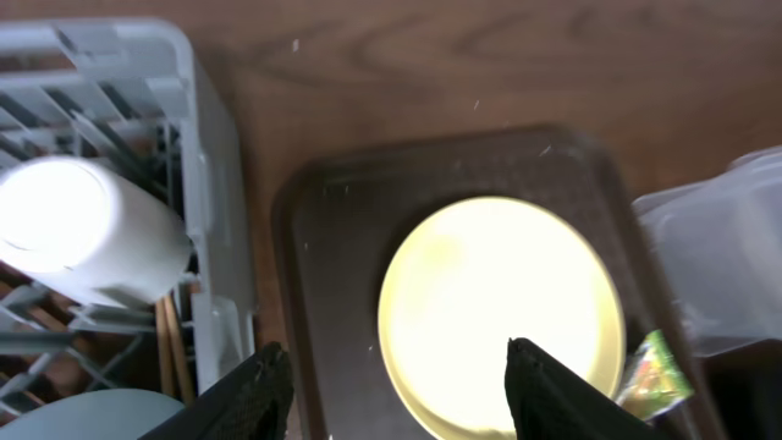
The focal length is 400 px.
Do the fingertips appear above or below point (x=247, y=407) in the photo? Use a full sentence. The fingertips appear above point (x=247, y=407) in the photo.
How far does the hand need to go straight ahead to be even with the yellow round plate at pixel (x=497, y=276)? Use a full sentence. In the gripper's forward direction, the gap from the tips to the yellow round plate at pixel (x=497, y=276) measures 19.0 centimeters.
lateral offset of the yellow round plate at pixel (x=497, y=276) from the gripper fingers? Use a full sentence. For the fingers to line up with the yellow round plate at pixel (x=497, y=276), the hand should shift 8.2 centimeters right.
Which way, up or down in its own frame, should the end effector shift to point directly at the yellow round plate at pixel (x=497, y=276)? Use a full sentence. To aim directly at the yellow round plate at pixel (x=497, y=276), the end effector must shift, in its own frame, down.
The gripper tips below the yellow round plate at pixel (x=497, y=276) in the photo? Yes.
